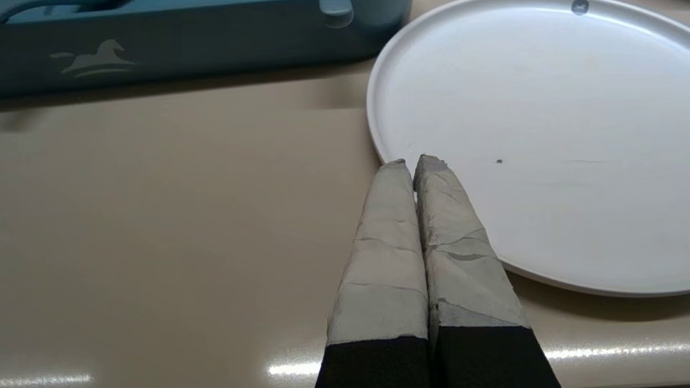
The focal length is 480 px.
(1) Do you think the point at 653,305 or the plate seen at 597,113 is closer to the camera?
Solution: The point at 653,305.
(2) what is distance between the plate seen at 597,113 and the point at 128,386
Solution: 11.4 in.
(3) Depth estimate for the point at 128,386, please.
Solution: 7.8 in.
(4) Find the real distance, not the image one, between the point at 653,305 and the point at 488,184.
Solution: 3.9 in.
(5) camera to the point at 325,141 distance pls
Solution: 11.1 in.
(6) Taking depth into account, what's the distance between the point at 331,3 and the point at 184,217?
Solution: 5.8 in.
